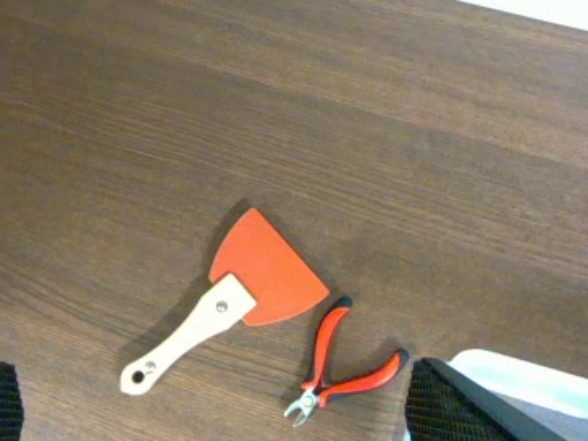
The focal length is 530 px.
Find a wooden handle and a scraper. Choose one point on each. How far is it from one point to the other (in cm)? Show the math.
Wooden handle: at (225, 304), depth ~ 44.2 cm
Scraper: at (268, 288), depth ~ 44.7 cm
Difference in the image plane ~ 3.9 cm
Depth difference = 44.7 - 44.2 = 0.5 cm
Total distance = sqrt(difference in the image plane**2 + depth difference**2) = sqrt(3.9**2 + 0.5**2) = 3.9 cm
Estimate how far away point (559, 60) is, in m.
0.510
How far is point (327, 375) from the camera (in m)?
0.435
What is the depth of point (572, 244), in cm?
45.7
